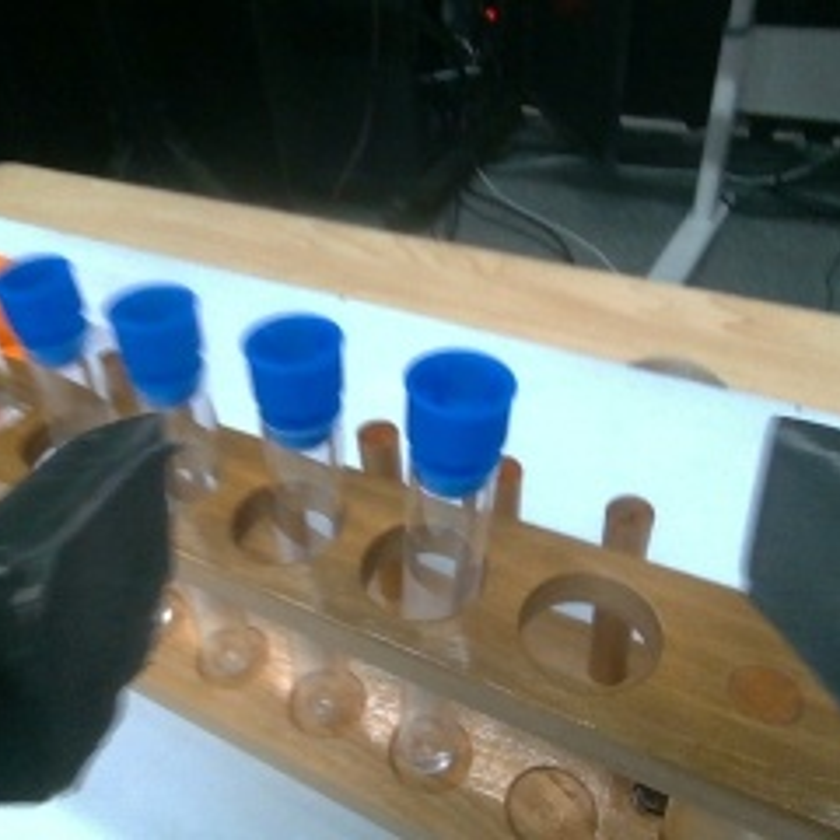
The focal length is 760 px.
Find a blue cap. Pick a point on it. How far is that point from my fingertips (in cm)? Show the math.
Where the fingertips would meet: at (443, 462), depth: about 11.2 cm
Blue cap: at (460, 379), depth: about 11.7 cm
Ahead = object depth - fingertip depth = 11.7 - 11.2 = 0.5 cm
Right of the fingertips: about 0.3 cm
Down from the fingertips: about -1.2 cm
Straight-line distance = sqrt(ahead^2 + right^2 + down^2) = sqrt(0.5^2 + 0.3^2 + (-1.2)^2) = 1.3 cm
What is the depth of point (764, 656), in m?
0.12
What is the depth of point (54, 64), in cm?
140.1
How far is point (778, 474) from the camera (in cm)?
8.5
